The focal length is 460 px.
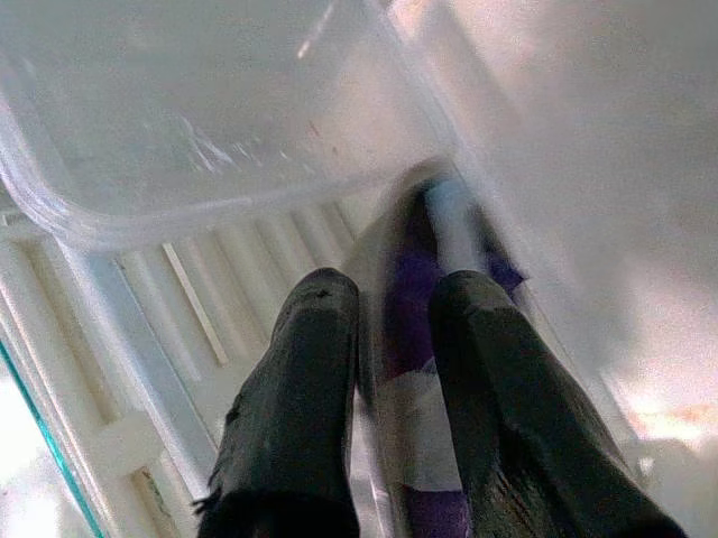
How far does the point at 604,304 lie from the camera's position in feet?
0.862

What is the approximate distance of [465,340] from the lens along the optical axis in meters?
0.075

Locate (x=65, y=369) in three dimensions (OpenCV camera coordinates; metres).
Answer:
(-0.150, 0.054, 0.233)

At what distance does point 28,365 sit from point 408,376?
222 mm

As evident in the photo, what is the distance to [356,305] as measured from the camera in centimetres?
8.4

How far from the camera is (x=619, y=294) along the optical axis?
0.255 metres

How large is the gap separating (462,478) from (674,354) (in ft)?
0.765

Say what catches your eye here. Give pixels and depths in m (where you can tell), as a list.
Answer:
- ribbed shelf (135,349)
- purple-and-white packet (420,370): 0.094 m
- clear plastic tray (169,113)

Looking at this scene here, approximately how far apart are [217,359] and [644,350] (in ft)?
0.821

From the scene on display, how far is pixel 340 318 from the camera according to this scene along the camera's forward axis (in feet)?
0.245

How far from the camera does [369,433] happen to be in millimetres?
86

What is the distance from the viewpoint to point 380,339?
94 millimetres

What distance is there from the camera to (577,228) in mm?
260

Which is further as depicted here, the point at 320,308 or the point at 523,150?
the point at 523,150

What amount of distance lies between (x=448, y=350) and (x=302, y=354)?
0.029 m

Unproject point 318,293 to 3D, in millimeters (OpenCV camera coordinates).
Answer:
(-7, 5, 81)

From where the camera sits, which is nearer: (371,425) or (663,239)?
(371,425)
